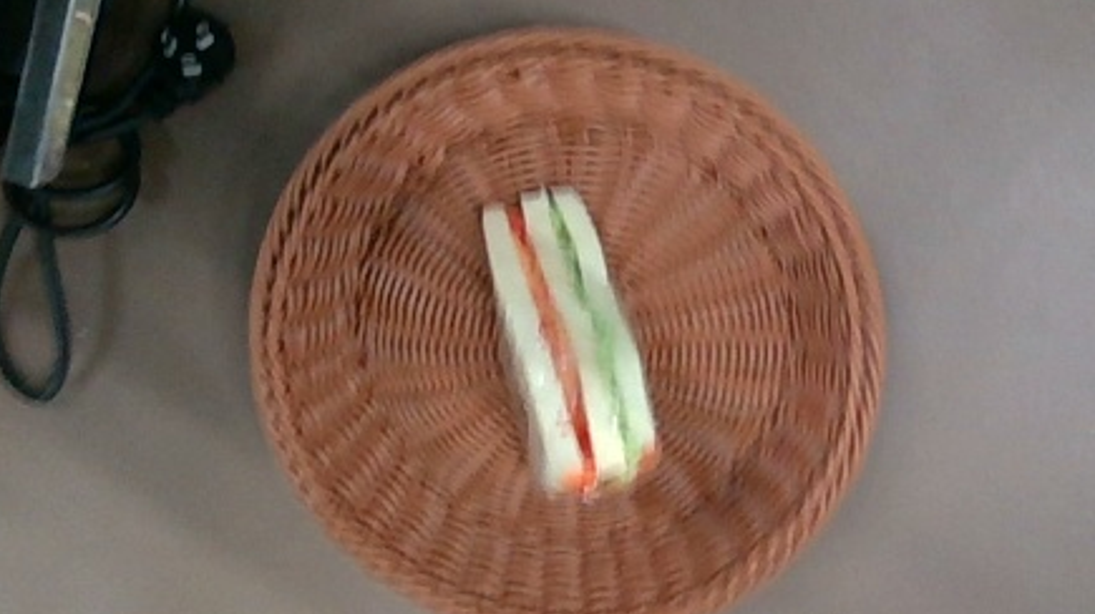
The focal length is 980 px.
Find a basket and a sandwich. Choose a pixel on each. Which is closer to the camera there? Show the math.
Basket: at (748, 338), depth ≈ 48.6 cm
Sandwich: at (565, 343), depth ≈ 41.7 cm
Comparison: 41.7 < 48.6
Closer: sandwich
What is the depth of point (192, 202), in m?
0.493
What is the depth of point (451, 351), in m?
0.491
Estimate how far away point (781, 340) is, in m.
0.487
